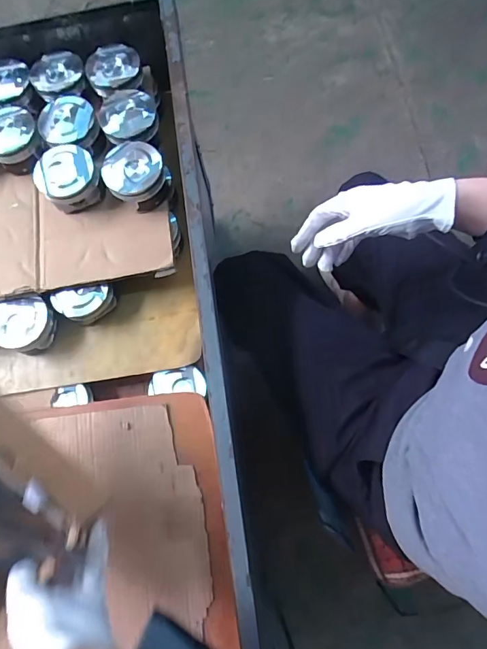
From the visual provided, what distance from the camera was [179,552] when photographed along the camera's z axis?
54.9cm

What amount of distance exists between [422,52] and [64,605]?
1.584 meters

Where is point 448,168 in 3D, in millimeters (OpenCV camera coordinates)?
(579, -441, 1171)

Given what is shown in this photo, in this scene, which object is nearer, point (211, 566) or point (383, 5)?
point (211, 566)

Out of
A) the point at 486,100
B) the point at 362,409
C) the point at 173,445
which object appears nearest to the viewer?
the point at 362,409

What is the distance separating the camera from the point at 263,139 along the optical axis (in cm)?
128.0

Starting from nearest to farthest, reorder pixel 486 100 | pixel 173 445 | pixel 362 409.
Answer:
pixel 362 409 < pixel 173 445 < pixel 486 100

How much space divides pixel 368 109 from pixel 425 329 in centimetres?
96.0

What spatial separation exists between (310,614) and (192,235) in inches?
36.03

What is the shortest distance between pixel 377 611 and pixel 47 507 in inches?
35.79

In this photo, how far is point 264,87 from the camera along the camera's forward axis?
4.374 feet

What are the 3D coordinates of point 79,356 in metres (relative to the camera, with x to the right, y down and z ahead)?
(-0.254, 0.050, 0.636)

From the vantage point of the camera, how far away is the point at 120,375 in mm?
617

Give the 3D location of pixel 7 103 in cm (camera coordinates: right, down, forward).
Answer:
(-36.6, -34.4, 63.0)

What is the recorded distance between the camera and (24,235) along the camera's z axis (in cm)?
61.0

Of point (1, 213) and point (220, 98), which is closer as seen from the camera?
point (1, 213)

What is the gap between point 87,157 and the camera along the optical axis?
59.6 centimetres

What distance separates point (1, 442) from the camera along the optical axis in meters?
0.387

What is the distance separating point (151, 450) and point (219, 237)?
2.522 ft

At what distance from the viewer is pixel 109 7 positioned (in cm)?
60.0

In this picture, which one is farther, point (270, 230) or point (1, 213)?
point (270, 230)

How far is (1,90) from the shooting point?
0.622 metres

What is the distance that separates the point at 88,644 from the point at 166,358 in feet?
1.187
